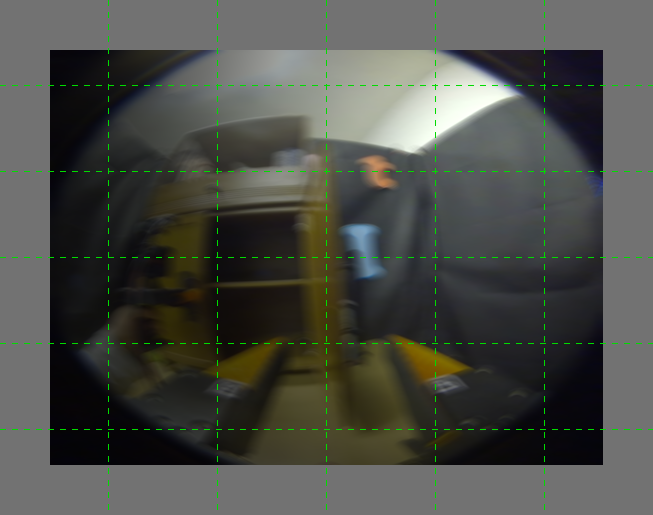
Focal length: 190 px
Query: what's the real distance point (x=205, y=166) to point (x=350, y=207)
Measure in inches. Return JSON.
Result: {"answer_in": 33.2}
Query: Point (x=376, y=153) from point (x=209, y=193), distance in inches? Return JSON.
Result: {"answer_in": 40.3}
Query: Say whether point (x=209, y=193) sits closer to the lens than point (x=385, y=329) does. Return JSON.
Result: {"answer": true}
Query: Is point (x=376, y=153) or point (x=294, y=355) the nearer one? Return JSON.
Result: {"answer": "point (x=294, y=355)"}
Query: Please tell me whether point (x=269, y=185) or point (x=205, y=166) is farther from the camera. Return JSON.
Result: {"answer": "point (x=205, y=166)"}
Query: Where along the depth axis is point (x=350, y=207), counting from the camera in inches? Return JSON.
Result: {"answer_in": 35.4}
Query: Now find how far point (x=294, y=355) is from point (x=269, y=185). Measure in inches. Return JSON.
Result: {"answer_in": 24.3}
